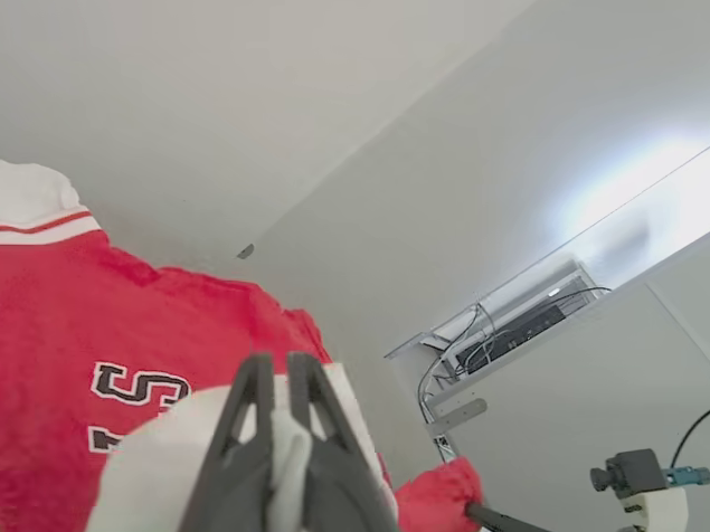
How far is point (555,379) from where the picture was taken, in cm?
around 148.8 cm
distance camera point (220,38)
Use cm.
around 51.3 cm
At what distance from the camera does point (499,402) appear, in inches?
around 59.6 in
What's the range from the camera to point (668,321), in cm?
around 144.8 cm
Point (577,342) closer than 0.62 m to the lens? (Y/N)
N
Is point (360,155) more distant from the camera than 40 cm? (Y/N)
Y
